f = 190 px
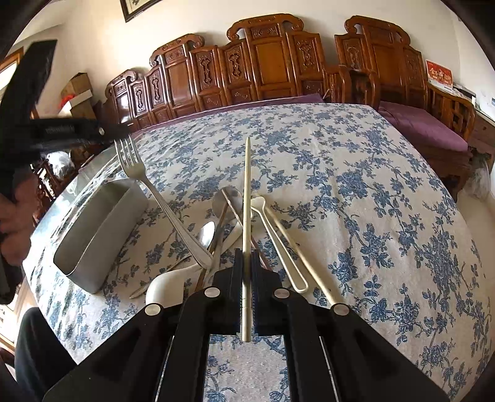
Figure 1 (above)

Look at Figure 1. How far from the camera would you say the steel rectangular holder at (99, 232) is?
21.1 cm
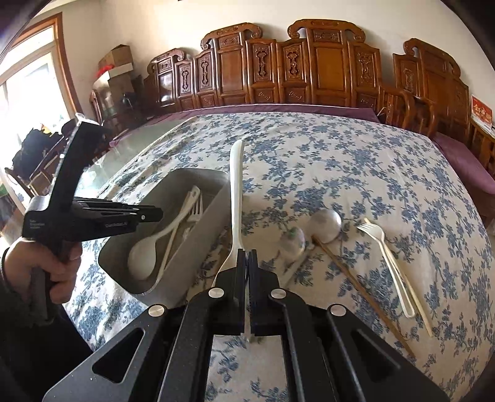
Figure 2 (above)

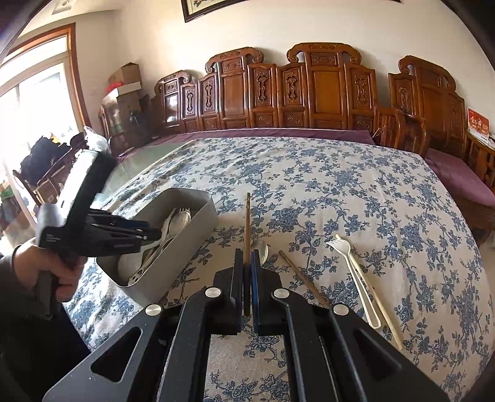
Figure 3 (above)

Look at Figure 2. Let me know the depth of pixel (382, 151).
36.2 cm
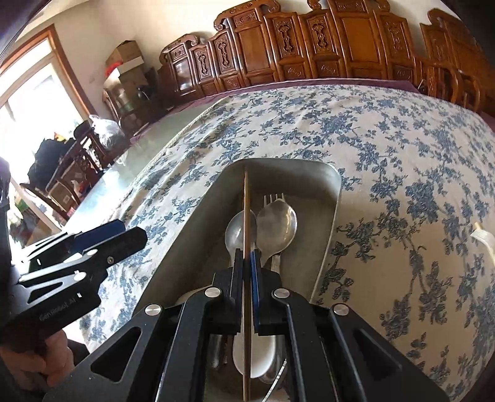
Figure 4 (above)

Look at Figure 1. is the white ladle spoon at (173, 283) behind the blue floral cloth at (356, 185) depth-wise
No
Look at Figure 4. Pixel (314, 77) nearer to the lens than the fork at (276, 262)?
No
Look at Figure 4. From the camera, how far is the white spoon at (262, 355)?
10.0 cm
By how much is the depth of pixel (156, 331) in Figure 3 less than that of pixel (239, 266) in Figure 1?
4.8 cm
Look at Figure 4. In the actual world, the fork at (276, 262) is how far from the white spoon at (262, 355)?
8.3 cm
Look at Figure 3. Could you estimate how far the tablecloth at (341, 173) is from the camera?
41.3 cm
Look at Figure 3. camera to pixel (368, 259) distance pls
22.1 cm
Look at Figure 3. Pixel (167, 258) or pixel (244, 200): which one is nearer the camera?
Pixel (167, 258)
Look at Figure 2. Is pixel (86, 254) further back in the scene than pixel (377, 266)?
Yes
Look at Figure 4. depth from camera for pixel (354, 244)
15.6 cm
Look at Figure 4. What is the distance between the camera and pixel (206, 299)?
7.3 cm
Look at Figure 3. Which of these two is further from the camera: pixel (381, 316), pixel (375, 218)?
Pixel (375, 218)
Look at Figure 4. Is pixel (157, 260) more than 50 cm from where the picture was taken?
No
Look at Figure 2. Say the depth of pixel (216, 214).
24.3 cm
